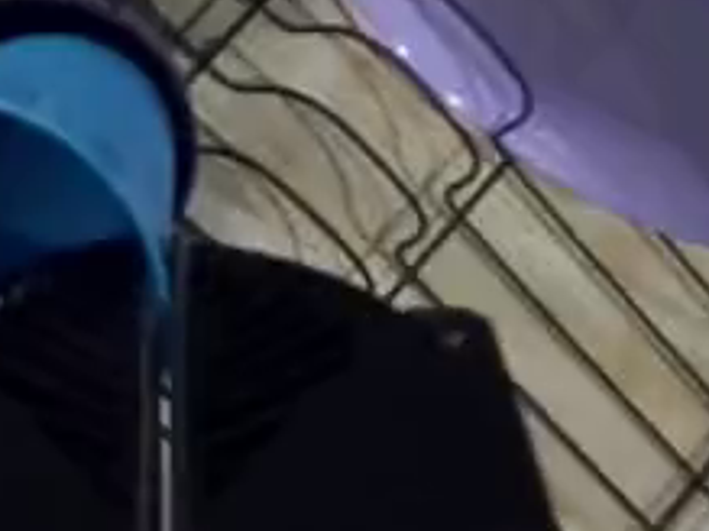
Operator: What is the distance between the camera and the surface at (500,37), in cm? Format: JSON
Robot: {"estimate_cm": 43.4}
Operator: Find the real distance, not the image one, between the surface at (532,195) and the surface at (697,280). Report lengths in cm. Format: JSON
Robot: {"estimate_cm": 9.4}
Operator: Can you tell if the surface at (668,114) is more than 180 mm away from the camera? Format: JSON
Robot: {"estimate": true}
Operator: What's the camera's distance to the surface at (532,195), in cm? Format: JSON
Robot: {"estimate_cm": 50.1}
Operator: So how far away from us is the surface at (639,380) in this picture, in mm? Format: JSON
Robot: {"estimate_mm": 542}
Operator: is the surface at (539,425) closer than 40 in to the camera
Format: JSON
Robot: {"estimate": true}
